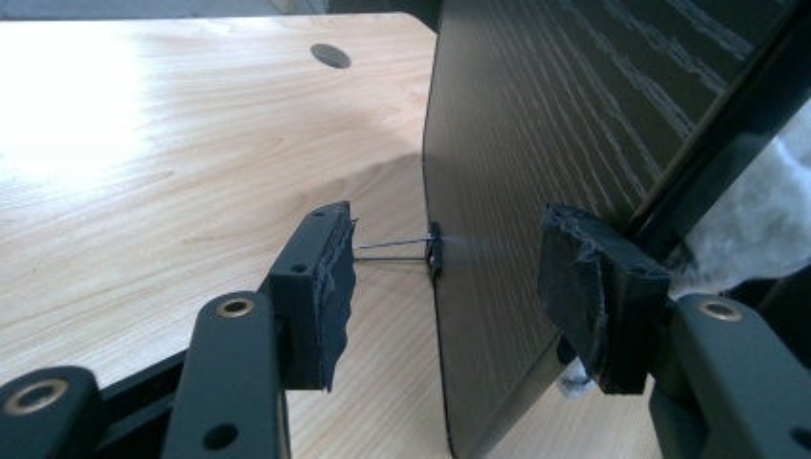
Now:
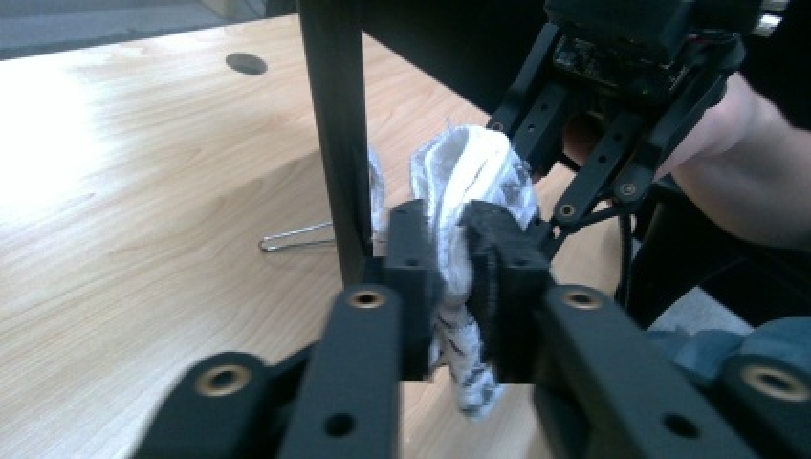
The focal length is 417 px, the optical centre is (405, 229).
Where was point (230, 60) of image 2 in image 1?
[314, 50]
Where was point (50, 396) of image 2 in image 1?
hidden
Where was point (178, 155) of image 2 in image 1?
[261, 142]
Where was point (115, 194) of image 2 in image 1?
[194, 175]
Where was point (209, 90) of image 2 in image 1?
[293, 78]
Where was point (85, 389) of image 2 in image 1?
hidden
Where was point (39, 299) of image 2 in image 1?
[108, 284]
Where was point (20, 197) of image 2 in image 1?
[98, 166]
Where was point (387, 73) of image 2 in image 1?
hidden
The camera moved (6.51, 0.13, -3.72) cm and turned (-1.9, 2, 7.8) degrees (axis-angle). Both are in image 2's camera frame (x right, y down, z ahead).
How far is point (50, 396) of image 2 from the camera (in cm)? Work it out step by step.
In image 1: hidden, so can't triangulate
Depth by eye ≈ 23.3 cm
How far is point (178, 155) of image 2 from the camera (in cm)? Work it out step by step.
In image 1: (261, 142)
Lens distortion: small
Corrected for the turn = (261, 142) rotated by (1.9, -2, -7.8) degrees = (232, 148)
Parallax in x = 232 − 178 = 54 px
Pixels from centre = 232 − 405 = -173 px
Depth = (focal length × move right − pixels from centre × move ahead) / parallax = (417 × 6.51 − (-173) × (-3.72)) / 54 = (2714.67 − 643.56) / 54 = 2071.11 / 54 = 38.4 cm
